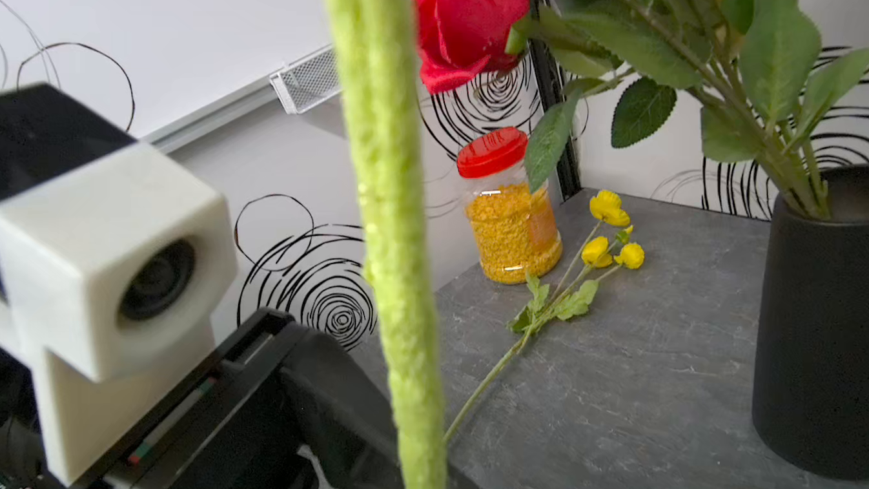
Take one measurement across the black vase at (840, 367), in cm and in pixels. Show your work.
Physical size ≈ 21.6 cm
Endpoints: (830, 477), (860, 166)
Size in the image = sqrt((860 - 830)^2 + (477 - 166)^2) = 312 px
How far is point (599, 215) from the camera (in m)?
0.662
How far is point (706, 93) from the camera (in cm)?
24.2
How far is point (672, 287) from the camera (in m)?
0.565
